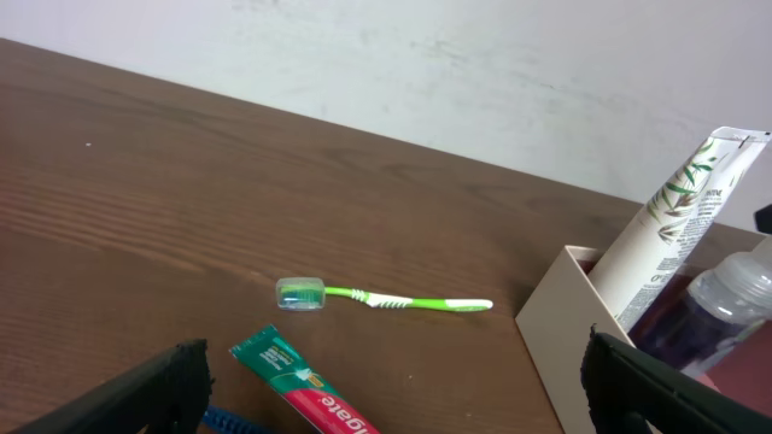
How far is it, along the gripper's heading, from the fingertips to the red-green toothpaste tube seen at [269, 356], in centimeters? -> roughly 11.9 centimeters
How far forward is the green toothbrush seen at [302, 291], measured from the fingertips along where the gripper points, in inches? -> roughly 7.1 inches
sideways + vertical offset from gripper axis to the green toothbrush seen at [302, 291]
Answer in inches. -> 2.7 inches left, 4.5 inches down
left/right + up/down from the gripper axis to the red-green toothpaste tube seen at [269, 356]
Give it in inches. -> 3.1 inches left, 4.8 inches down
